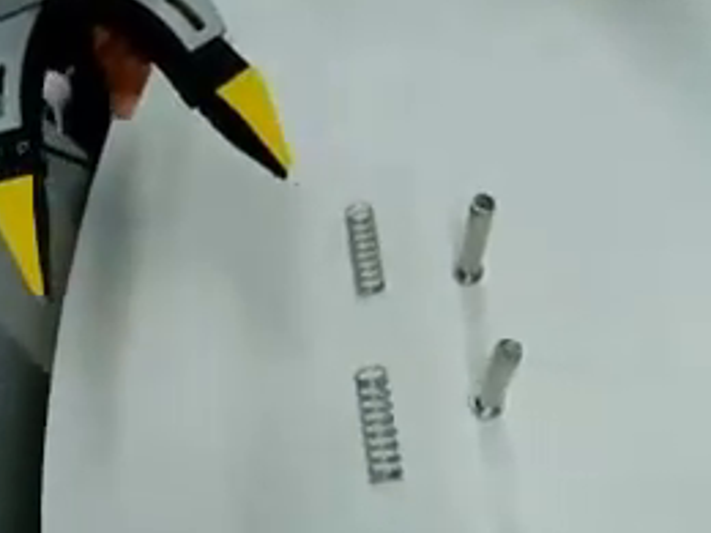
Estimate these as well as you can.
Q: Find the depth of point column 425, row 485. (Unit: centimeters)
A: 24.0
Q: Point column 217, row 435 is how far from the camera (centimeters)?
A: 25.8
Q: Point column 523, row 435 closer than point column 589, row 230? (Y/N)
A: Y
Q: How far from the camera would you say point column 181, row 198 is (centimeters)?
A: 34.5
